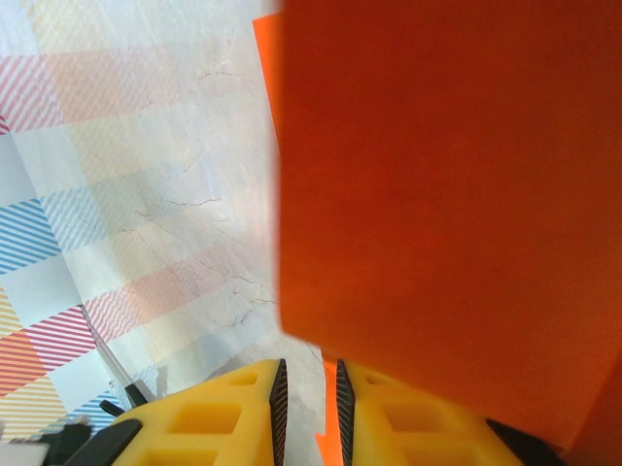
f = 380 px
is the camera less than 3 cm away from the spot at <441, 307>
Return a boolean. false
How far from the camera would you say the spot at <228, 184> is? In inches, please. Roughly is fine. About 4 in from the camera.
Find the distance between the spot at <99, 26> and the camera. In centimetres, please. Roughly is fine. I'd say 13 cm.
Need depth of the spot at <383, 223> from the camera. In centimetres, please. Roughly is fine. Maybe 6 cm.
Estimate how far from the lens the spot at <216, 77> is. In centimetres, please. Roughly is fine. I'd say 9 cm.
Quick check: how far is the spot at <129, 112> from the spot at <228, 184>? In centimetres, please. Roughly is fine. Roughly 6 cm.
